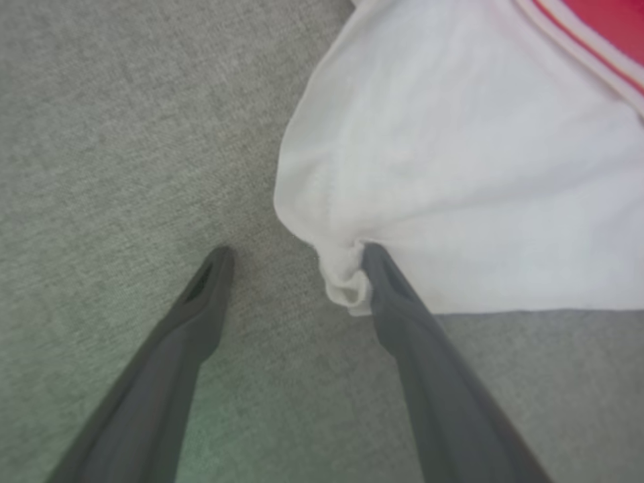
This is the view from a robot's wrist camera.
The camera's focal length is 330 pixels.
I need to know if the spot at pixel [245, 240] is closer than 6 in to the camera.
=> yes
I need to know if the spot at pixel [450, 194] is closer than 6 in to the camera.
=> yes
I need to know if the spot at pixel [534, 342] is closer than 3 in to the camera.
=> no
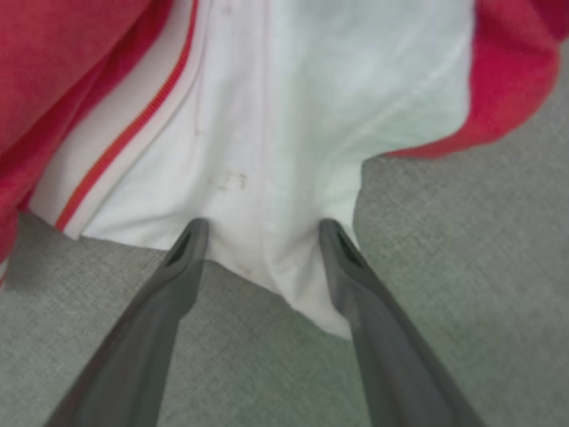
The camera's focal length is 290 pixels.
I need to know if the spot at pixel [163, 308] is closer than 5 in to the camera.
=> yes
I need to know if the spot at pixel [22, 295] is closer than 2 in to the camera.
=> no
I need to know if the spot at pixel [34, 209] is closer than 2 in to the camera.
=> no
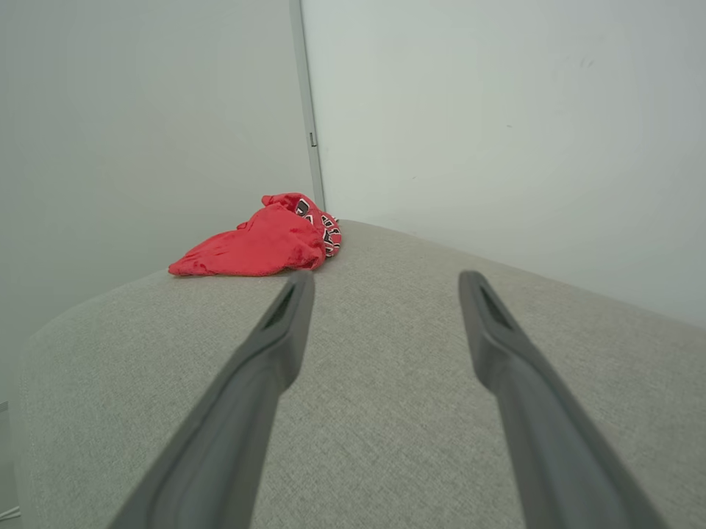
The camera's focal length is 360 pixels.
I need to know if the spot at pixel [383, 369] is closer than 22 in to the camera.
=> yes
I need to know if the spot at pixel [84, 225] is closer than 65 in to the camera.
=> yes
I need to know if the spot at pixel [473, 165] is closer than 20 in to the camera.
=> no
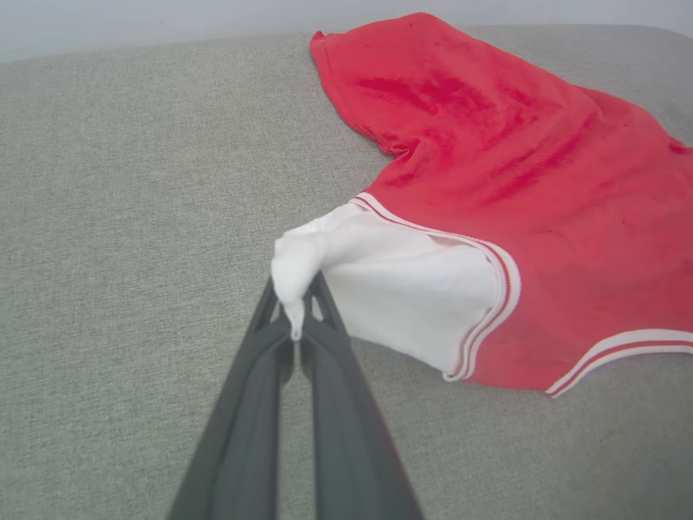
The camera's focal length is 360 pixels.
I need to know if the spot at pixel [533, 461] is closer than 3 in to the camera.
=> no
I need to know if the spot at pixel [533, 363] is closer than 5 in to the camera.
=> no
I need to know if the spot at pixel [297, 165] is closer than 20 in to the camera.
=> yes
